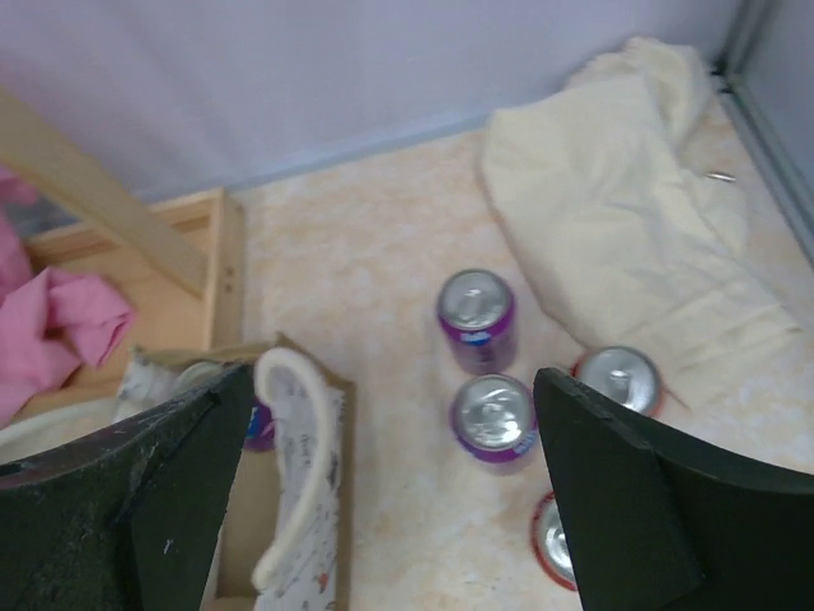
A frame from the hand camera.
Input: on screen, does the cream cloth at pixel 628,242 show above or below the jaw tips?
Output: above
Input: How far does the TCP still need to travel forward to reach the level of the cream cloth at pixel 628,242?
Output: 0.257 m
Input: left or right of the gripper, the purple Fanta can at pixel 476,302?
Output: right
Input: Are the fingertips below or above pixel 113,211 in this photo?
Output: below
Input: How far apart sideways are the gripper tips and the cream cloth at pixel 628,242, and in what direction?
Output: right: 0.207 m
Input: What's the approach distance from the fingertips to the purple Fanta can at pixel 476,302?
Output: 0.173 m
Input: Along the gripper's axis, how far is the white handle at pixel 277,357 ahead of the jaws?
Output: 0.094 m
